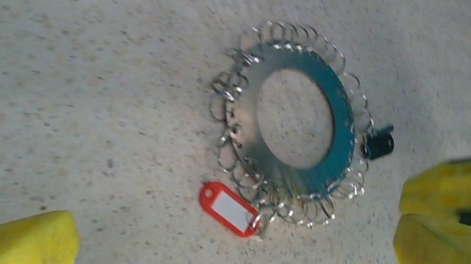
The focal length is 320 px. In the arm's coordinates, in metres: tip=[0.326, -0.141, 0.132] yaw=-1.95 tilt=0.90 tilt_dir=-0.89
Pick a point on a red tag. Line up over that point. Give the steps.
Red tag: pixel (230, 209)
Where the gripper would land: (129, 215)
Offset right in the image ≈ 0.066 m
Offset up in the image ≈ 0.004 m
Image right, in the arm's axes = (cos(yaw), sin(yaw)) = (cos(-1.95), sin(-1.95)) = (-0.370, -0.929)
Image up, in the arm's axes = (-sin(yaw), cos(yaw)) = (0.929, -0.370)
Move = offset right × image right + offset up × image up = 0.066 × (-0.370, -0.929) + 0.004 × (0.929, -0.370) = (-0.021, -0.063) m
Goal = tip + move = (0.326, -0.141) + (-0.021, -0.063) = (0.305, -0.204) m
Length of the move = √((-0.021)² + (-0.063)²) = 0.066 m
Lined up already (within 0.02 m)? 0.066 ≥ 0.02, so no
